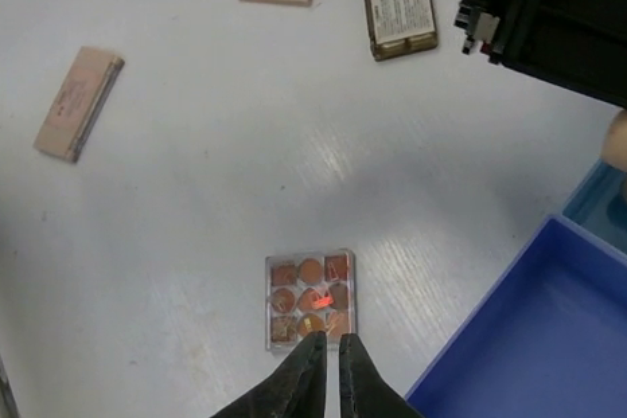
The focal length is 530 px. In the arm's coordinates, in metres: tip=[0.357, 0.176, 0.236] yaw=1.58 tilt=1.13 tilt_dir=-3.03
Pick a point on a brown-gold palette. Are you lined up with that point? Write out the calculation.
Brown-gold palette: pixel (396, 7)
Spot straight below the gripper: (413, 384)
Error right in the image ≈ -0.003 m
Error up in the image ≈ 0.288 m
Image right, in the arm's axes = (cos(yaw), sin(yaw)) = (cos(1.58), sin(1.58)) = (-0.009, 1.000)
Image up, in the arm's axes = (-sin(yaw), cos(yaw)) = (-1.000, -0.009)
Move = error right · image right + error up · image up = -0.003 · (-0.009, 1.000) + 0.288 · (-1.000, -0.009) = (-0.288, -0.006) m
Target = tip + move = (0.357, 0.176) + (-0.288, -0.006) = (0.069, 0.170) m
Distance to move = √((-0.288)² + (-0.006)²) = 0.288 m
Lined up (within 0.02 m)? 0.288 ≥ 0.02, so no
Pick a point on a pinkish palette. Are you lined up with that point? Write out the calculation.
Pinkish palette: pixel (78, 101)
Spot straight below the gripper: (413, 384)
Error right in the image ≈ -0.292 m
Error up in the image ≈ 0.251 m
Image right, in the arm's axes = (cos(yaw), sin(yaw)) = (cos(1.58), sin(1.58)) = (-0.009, 1.000)
Image up, in the arm's axes = (-sin(yaw), cos(yaw)) = (-1.000, -0.009)
Move = error right · image right + error up · image up = -0.292 · (-0.009, 1.000) + 0.251 · (-1.000, -0.009) = (-0.248, -0.294) m
Target = tip + move = (0.357, 0.176) + (-0.248, -0.294) = (0.109, -0.118) m
Distance to move = √((-0.248)² + (-0.294)²) = 0.385 m
Lined up (within 0.02 m)? 0.385 ≥ 0.02, so no
